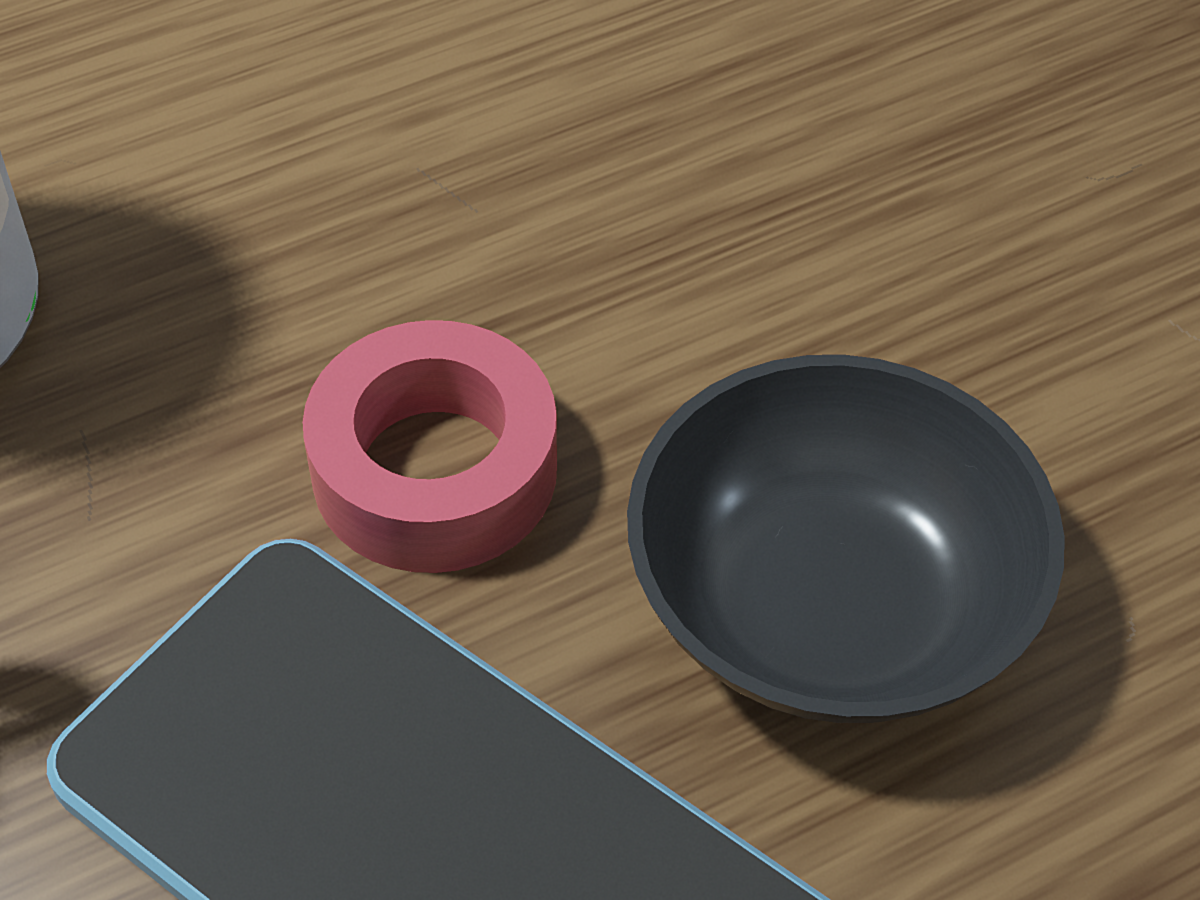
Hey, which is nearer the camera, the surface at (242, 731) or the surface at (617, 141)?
the surface at (242, 731)

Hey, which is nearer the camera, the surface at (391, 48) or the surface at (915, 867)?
the surface at (915, 867)

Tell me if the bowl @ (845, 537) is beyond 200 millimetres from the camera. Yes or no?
yes

